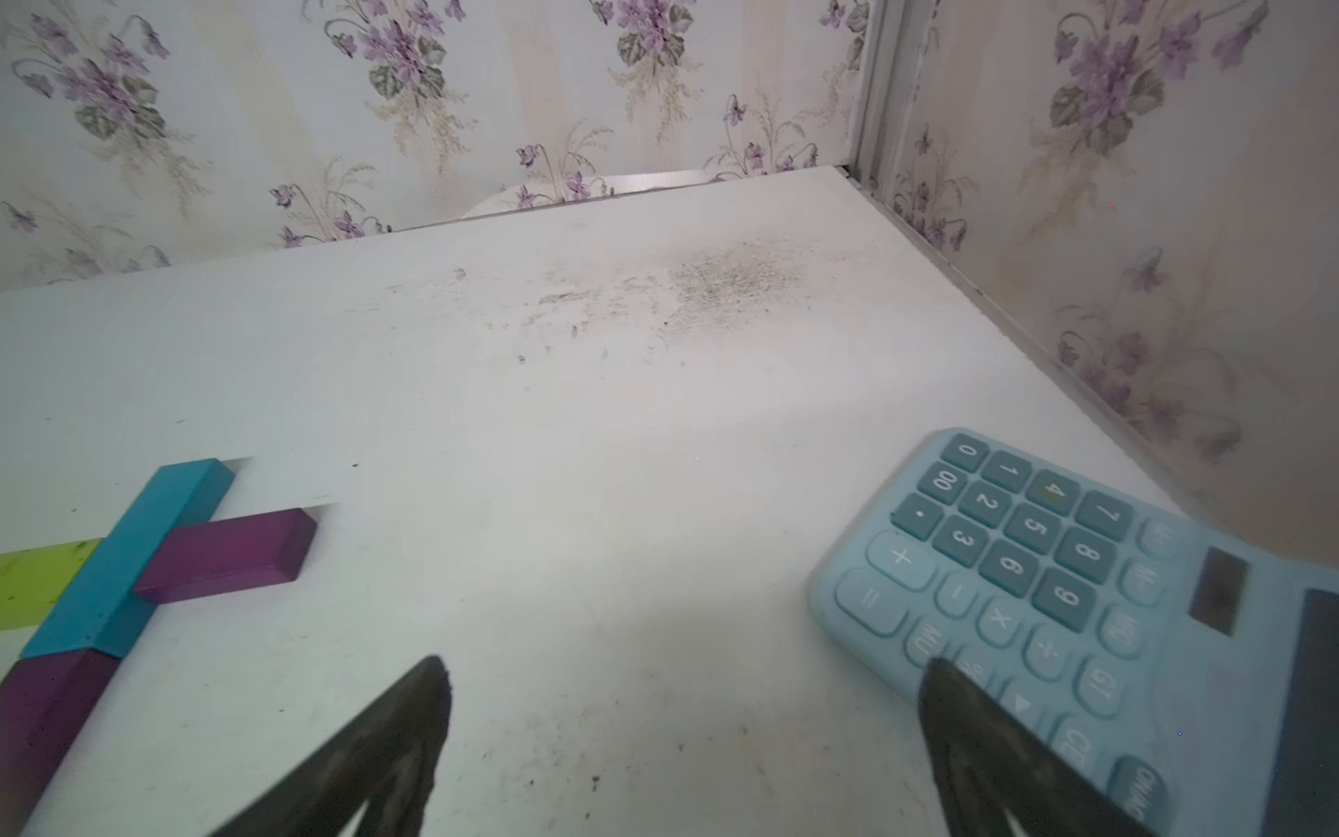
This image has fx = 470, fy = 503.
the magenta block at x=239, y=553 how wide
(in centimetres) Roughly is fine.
3
